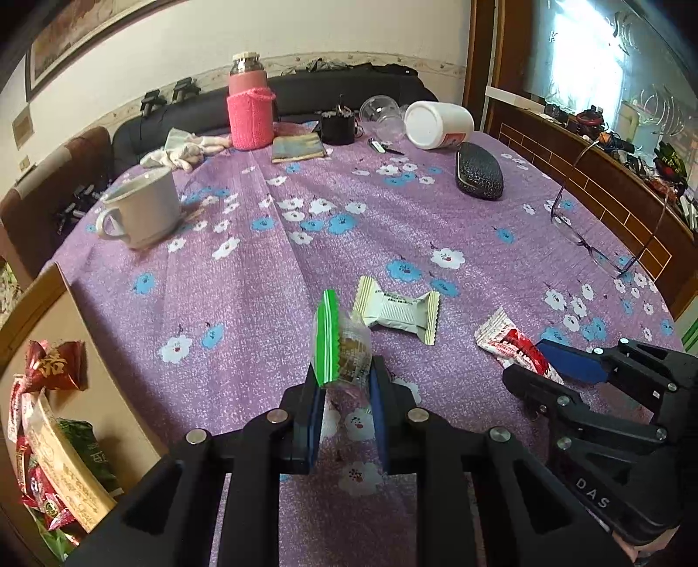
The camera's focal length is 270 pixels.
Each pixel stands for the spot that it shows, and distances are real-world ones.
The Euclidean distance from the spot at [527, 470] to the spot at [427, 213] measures 246 millimetres.
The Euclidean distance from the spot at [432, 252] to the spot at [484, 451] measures 178 millimetres.
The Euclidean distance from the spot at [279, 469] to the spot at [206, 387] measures 97 millimetres.
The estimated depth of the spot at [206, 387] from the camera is 138 millimetres.
